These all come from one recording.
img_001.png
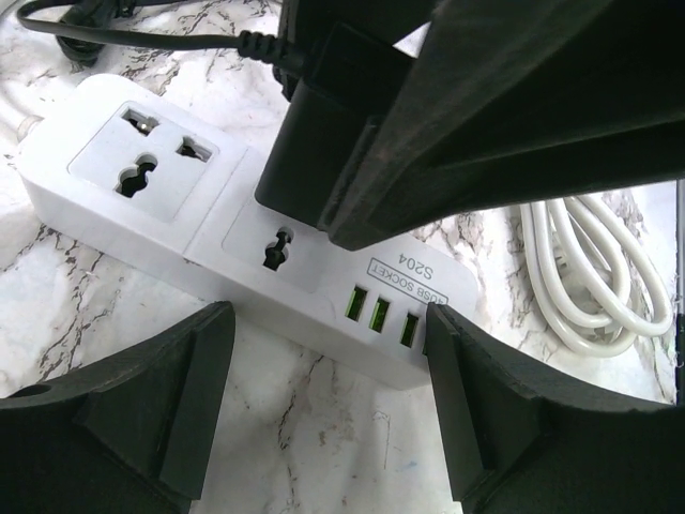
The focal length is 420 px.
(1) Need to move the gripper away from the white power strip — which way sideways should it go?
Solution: right
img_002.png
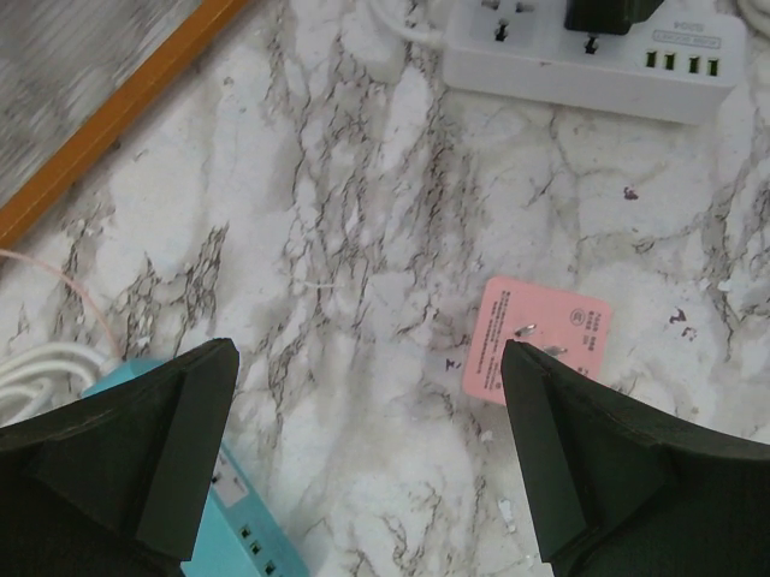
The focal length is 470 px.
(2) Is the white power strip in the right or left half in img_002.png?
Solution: right
